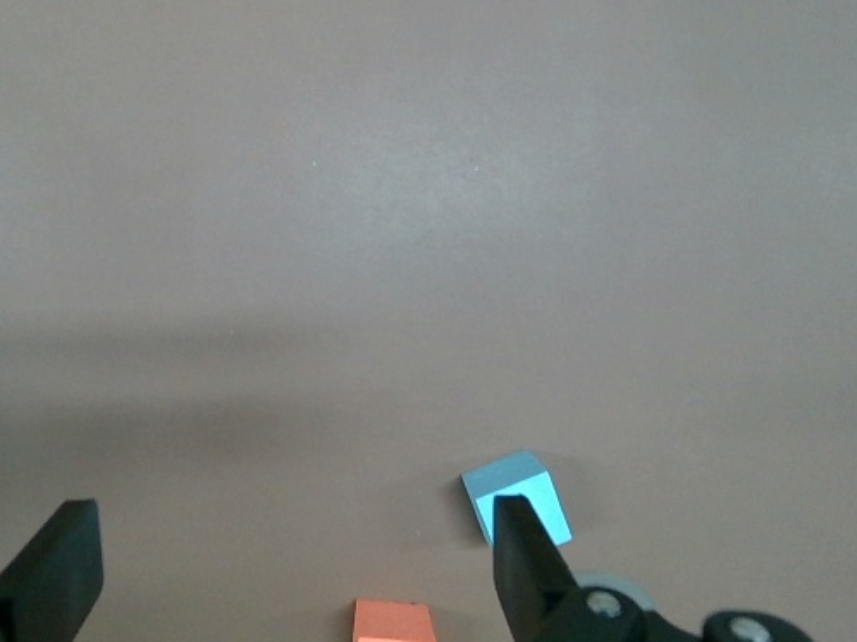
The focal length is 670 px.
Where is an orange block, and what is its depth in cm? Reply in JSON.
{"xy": [394, 634], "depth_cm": 53.0}
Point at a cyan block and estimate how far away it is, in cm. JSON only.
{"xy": [517, 474], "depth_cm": 53.2}
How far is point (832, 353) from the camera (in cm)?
57.6
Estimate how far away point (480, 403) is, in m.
0.570
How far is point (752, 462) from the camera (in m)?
0.578
